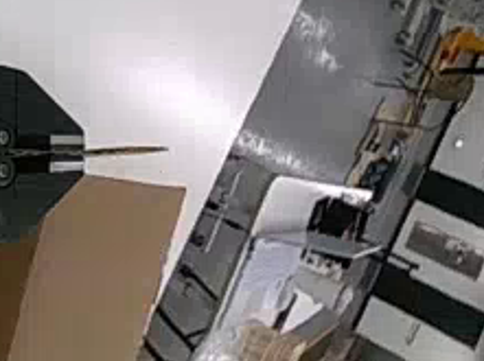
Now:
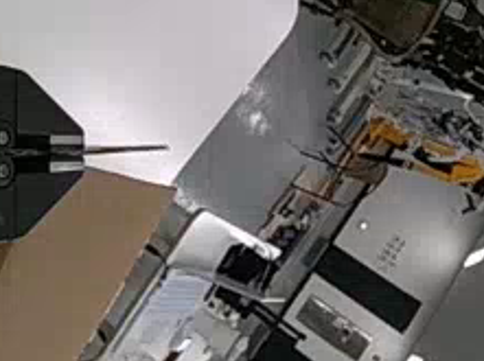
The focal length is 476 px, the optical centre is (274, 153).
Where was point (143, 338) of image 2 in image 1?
[247, 305]
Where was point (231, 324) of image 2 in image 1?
[333, 276]
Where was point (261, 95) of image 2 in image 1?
[321, 34]
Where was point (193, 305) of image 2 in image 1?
[290, 267]
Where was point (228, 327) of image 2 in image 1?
[331, 280]
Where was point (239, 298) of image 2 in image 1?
[335, 255]
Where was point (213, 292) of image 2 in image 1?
[308, 250]
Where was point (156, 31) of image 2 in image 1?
[153, 16]
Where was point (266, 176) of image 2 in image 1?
[345, 116]
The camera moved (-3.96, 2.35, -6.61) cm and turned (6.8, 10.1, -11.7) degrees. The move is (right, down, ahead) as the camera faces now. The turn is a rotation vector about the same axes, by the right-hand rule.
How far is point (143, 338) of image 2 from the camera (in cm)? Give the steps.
In image 1: (247, 305)
Lens distortion: small
Corrected for the turn = (247, 305) rotated by (-6.8, -10.1, 11.7) degrees = (119, 358)
Parallax in x = 119 - 143 = -24 px
Pixels from centre = 119 - 274 = -155 px
Depth = (focal length · move right - pixels from centre · move ahead) / parallax = (476 · (-3.96) - (-155) · (-6.61)) / (-24) = (-1884.96 - 1024.55) / (-24) = -2909.51 / (-24) = 121.2 cm
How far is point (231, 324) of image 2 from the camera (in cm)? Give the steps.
In image 1: (333, 276)
Lens distortion: small
Corrected for the turn = (333, 276) rotated by (-6.8, -10.1, 11.7) degrees = (217, 339)
Parallax in y = 339 - 324 = 15 px
Pixels from centre = 339 - 153 = 186 px
Depth = (focal length · move down - pixels from centre · move ahead) / parallax = (476 · 2.35 - 186 · (-6.61)) / 15 = (1118.6 - (-1229.46)) / 15 = 2348.06 / 15 = 156.5 cm
